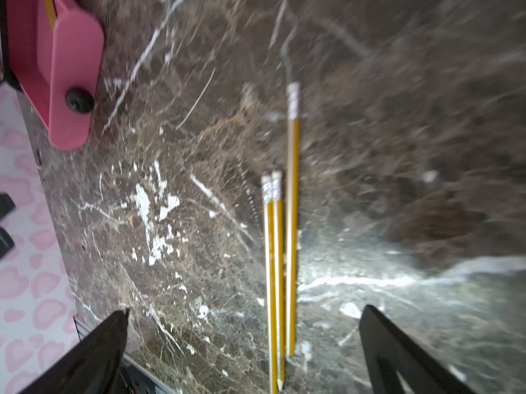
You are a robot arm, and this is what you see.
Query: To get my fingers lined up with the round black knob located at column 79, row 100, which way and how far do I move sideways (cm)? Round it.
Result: It's 19 centimeters to the left.
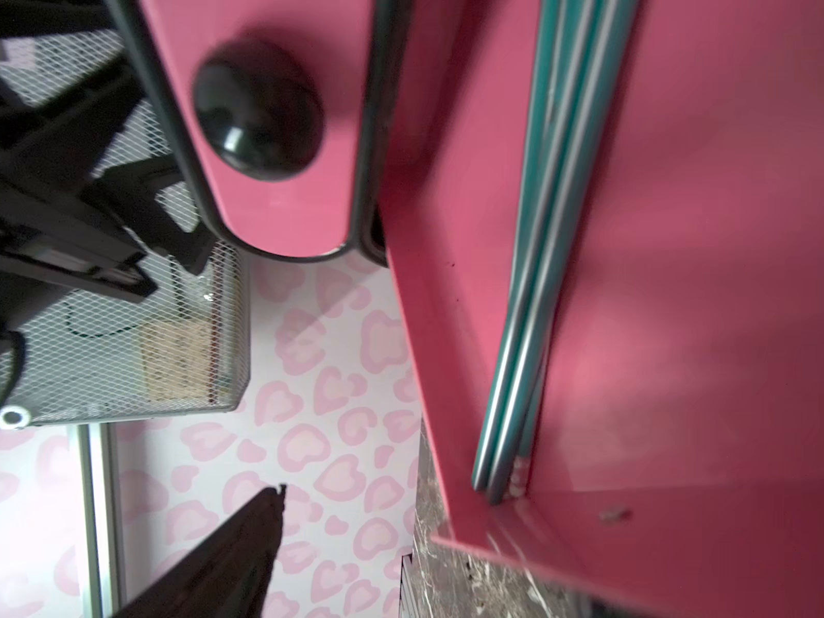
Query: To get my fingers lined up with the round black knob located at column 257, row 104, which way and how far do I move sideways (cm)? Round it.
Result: It's 5 centimeters to the left.
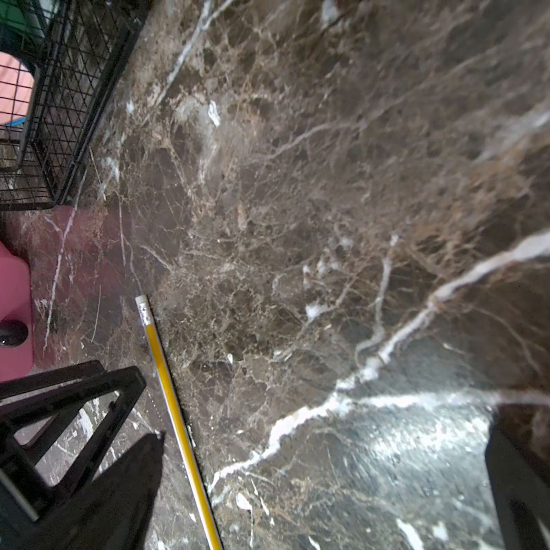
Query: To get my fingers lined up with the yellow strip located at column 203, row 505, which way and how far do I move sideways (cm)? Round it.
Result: It's 8 centimeters to the left.
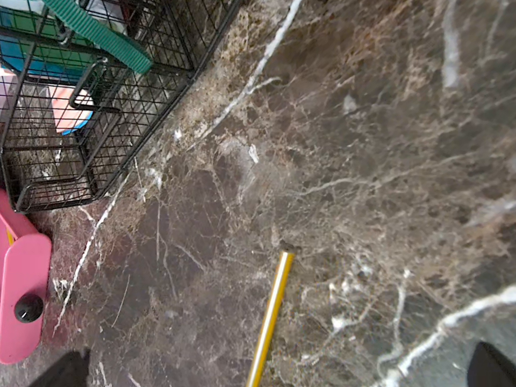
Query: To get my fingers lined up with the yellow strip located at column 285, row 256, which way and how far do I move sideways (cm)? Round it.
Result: It's 1 centimeter to the right.
